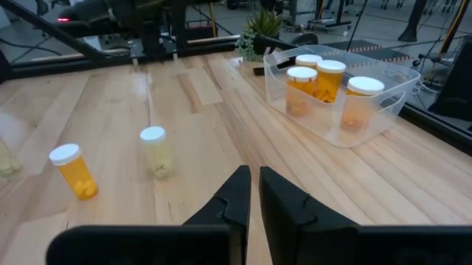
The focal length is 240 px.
If the photo were rotated 180 degrees, which side of the small pale bottle near [155, 140] would the white cap near [66, 153] be on, left or right?
right
If the hand sits mid-frame, which side of it, left or right, has less room to spare because of the small pale bottle near [155, 140]?
left
